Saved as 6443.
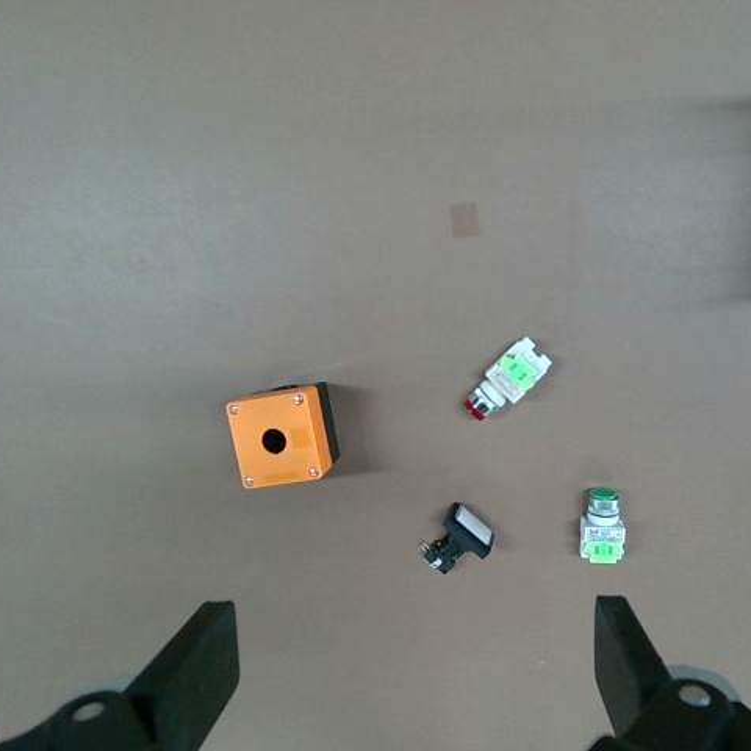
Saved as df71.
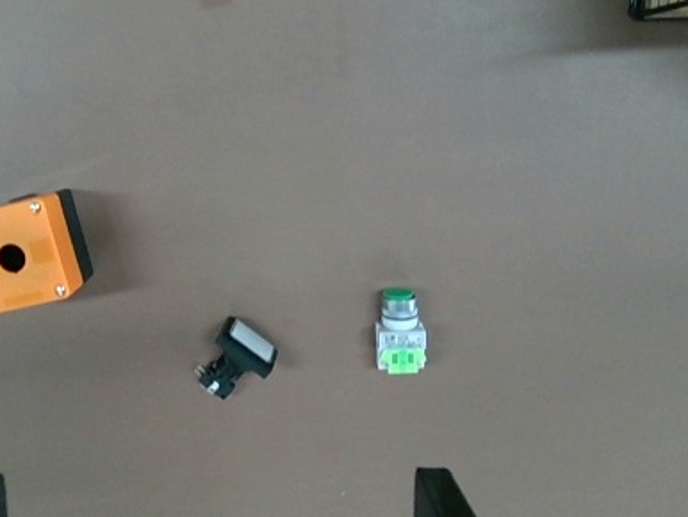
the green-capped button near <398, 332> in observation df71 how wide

That'd be about 4.0 cm.

